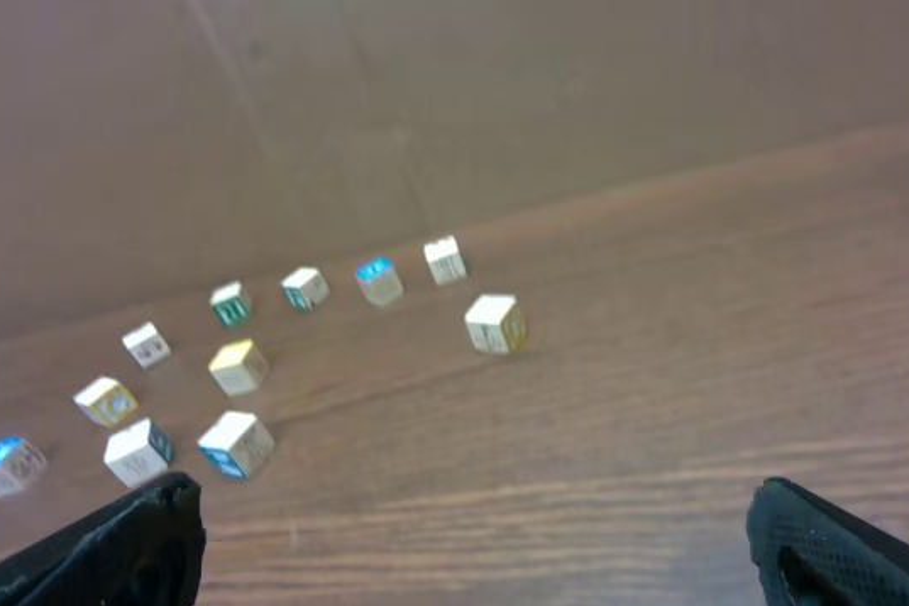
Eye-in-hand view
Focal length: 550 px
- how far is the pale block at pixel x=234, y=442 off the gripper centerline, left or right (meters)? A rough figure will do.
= 0.17 left
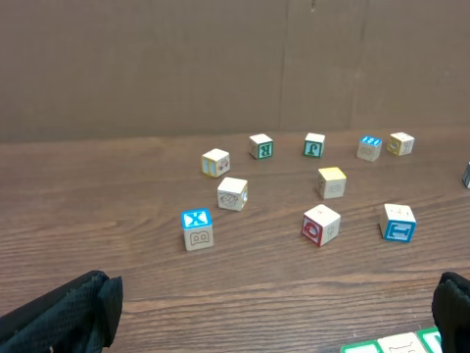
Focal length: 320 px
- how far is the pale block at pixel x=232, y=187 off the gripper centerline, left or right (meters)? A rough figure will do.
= 0.04 left
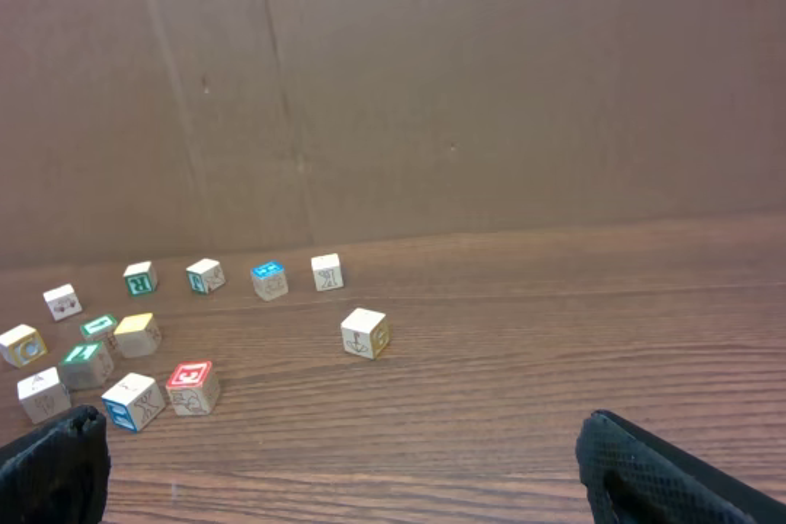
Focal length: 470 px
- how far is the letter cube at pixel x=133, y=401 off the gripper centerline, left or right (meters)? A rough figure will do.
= 0.17 left
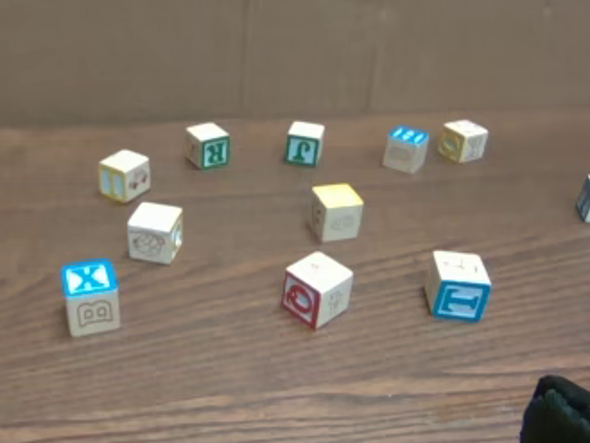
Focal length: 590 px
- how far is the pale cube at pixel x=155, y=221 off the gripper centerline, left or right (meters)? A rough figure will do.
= 0.04 left
